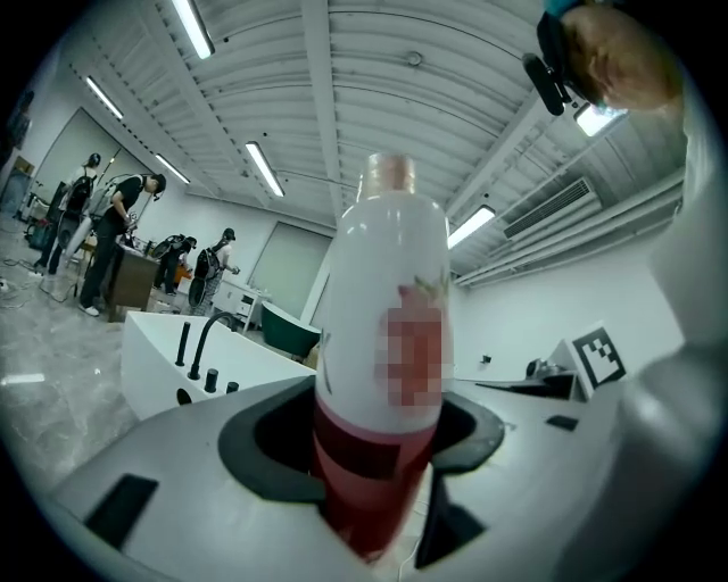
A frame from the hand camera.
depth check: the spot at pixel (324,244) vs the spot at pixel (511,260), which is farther spot at pixel (324,244)
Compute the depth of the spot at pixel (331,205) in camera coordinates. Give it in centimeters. 333
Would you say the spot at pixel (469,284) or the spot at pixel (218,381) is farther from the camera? spot at pixel (469,284)
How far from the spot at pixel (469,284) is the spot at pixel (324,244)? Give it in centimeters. 366
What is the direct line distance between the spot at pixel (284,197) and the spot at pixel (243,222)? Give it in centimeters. 152
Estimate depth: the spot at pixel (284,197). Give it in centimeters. 347
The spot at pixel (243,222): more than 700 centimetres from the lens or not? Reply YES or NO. NO
